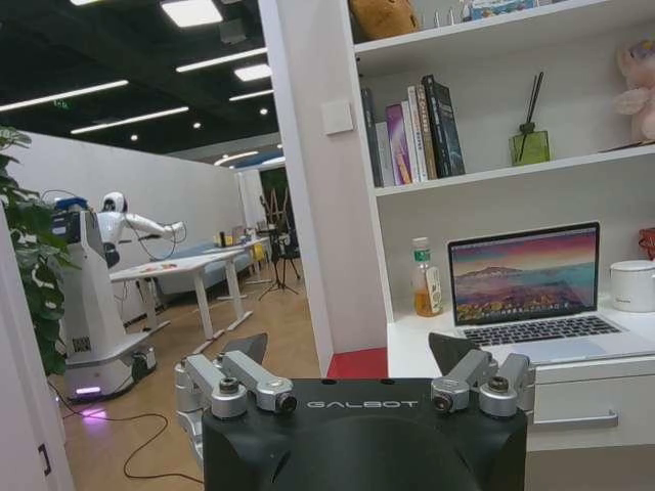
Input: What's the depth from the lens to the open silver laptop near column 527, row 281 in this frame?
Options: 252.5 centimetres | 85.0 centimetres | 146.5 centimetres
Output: 85.0 centimetres
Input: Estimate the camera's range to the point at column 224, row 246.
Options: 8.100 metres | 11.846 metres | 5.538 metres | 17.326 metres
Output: 5.538 metres
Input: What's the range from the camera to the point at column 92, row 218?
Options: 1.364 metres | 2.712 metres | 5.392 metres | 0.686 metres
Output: 2.712 metres
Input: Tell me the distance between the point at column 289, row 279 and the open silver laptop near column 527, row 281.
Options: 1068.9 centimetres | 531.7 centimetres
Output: 531.7 centimetres
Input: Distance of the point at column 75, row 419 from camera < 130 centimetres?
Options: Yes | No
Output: No
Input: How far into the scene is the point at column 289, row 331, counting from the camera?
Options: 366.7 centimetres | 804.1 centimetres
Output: 366.7 centimetres
